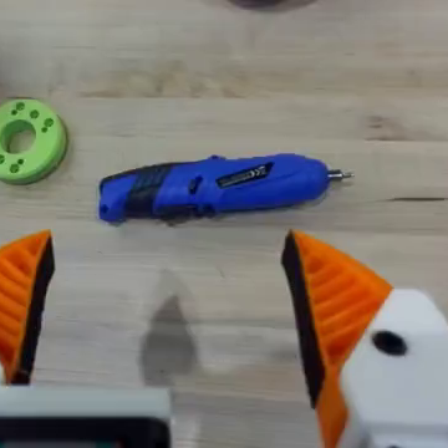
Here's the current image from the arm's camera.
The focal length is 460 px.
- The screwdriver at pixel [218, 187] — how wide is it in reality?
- 2.0 inches
